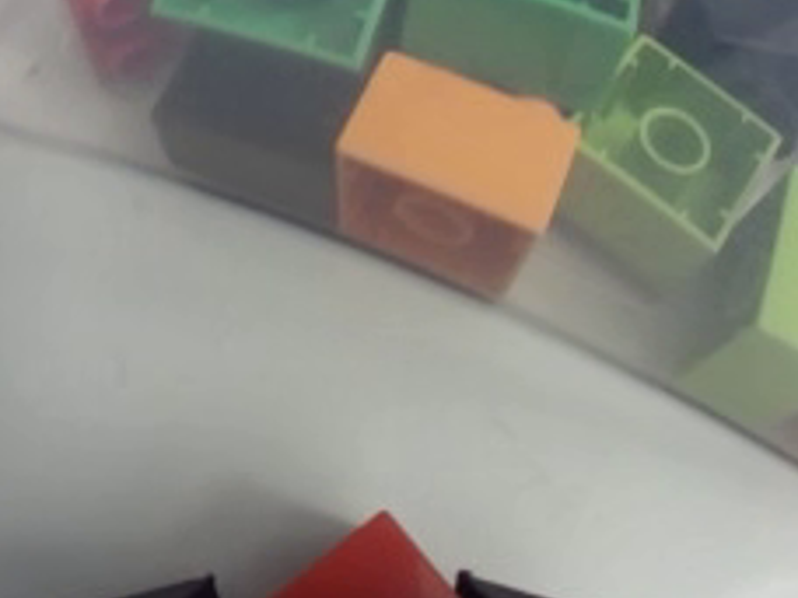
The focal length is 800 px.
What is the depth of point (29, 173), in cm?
14.1
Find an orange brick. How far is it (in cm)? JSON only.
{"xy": [460, 148], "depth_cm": 8.7}
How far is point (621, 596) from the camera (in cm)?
12.3
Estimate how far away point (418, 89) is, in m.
0.079
